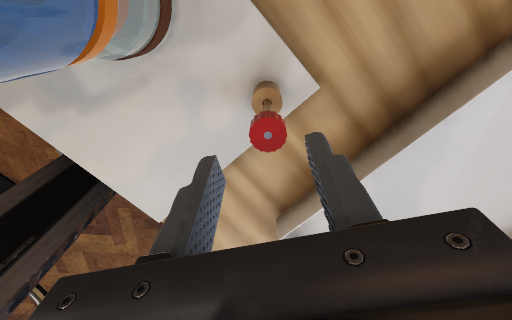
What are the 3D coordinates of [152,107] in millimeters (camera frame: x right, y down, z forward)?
(-123, -62, 309)

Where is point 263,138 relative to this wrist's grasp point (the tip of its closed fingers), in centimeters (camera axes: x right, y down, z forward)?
(0.1, -1.5, 3.8)

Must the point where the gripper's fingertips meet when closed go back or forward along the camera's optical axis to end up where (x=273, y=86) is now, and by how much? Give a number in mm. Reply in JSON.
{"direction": "forward", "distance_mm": 116}

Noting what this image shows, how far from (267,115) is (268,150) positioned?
0.026 m

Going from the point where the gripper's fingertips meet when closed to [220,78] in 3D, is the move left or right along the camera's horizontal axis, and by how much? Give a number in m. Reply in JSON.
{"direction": "left", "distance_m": 0.044}

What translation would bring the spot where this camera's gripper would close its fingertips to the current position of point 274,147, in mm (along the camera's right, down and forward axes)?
(10, -9, 41)

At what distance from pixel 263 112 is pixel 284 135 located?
0.024 m

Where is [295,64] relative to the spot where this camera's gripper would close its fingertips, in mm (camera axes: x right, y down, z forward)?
(39, -103, 129)

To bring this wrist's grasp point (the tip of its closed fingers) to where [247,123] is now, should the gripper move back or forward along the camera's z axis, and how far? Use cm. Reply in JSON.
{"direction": "forward", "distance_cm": 16.2}

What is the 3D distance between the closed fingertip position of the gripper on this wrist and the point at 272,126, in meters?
0.042

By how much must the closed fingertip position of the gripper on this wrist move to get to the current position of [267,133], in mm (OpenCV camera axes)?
(4, -19, 36)

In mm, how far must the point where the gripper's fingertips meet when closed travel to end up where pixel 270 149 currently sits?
43

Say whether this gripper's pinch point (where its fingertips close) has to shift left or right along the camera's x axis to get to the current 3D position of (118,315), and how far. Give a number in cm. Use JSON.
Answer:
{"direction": "left", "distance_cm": 3.5}

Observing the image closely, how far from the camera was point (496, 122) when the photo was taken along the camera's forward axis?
312 millimetres

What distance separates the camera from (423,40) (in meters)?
0.277

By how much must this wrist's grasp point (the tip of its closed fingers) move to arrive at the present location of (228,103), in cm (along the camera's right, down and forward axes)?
(-3.6, -6.6, 15.1)

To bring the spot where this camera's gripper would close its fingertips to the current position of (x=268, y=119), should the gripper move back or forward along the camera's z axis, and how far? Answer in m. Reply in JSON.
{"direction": "forward", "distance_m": 0.031}

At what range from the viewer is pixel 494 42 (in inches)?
10.88

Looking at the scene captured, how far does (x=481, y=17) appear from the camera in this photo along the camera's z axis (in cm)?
26.6

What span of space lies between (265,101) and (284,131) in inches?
3.21
